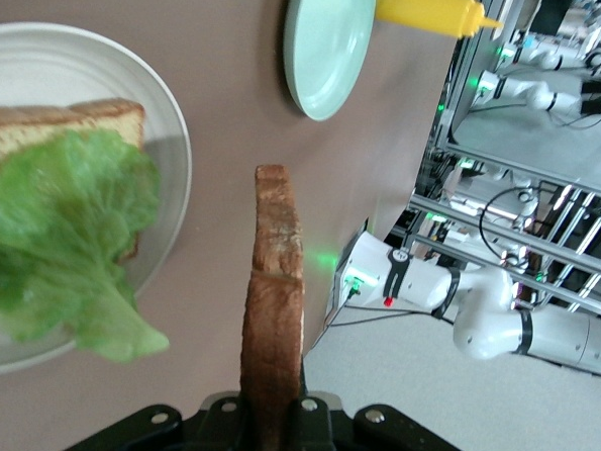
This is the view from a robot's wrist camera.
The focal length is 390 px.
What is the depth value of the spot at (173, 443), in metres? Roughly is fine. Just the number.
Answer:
0.11
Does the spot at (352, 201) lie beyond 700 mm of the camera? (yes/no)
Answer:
Yes
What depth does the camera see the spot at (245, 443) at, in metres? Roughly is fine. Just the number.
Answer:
0.11
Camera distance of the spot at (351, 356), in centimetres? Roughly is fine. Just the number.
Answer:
129
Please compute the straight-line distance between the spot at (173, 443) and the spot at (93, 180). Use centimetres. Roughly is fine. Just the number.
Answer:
16
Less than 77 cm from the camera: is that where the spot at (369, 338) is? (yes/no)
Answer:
No
